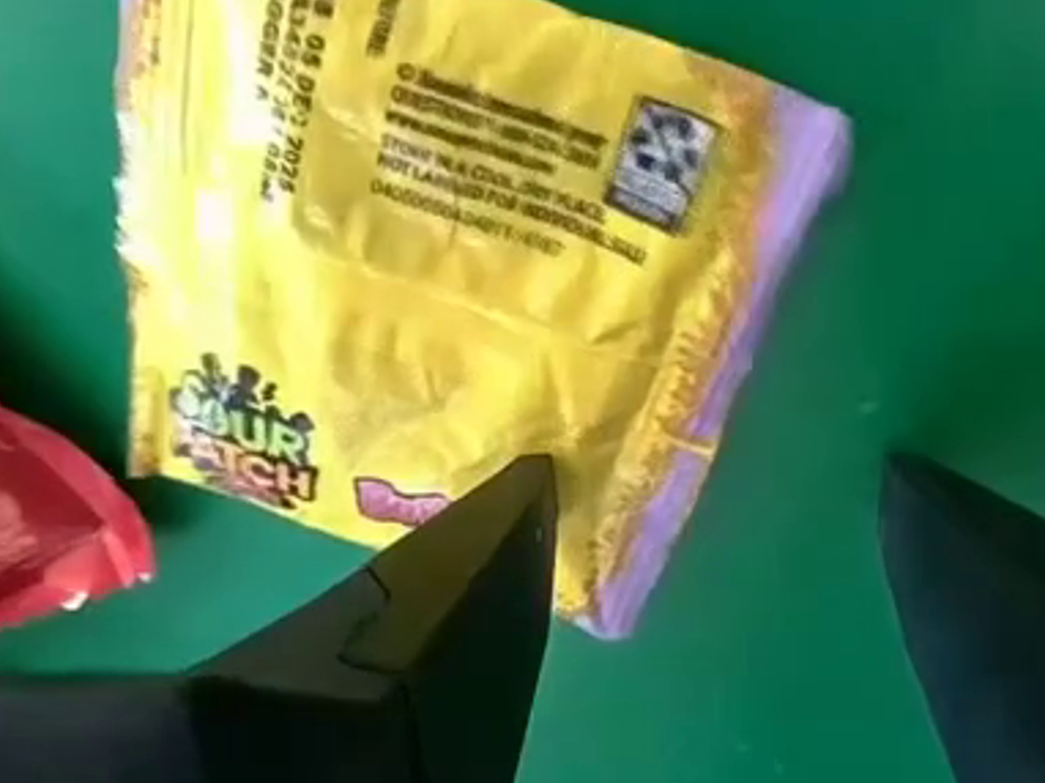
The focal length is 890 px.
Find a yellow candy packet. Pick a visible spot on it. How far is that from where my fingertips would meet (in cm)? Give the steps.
Where the fingertips would meet: pixel (731, 499), depth ≈ 11.0 cm
Yellow candy packet: pixel (469, 198), depth ≈ 9.5 cm
Ahead = object depth - fingertip depth = 9.5 - 11.0 = -1.5 cm
Right of the fingertips ≈ -2.9 cm
Down from the fingertips ≈ -3.5 cm
Straight-line distance = √(ahead² + right² + down²) = √((-1.5)² + (-2.9)² + (-3.5)²) = 4.8 cm
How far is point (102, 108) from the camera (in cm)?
10.6
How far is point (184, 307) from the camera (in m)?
0.107
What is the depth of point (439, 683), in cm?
6.2
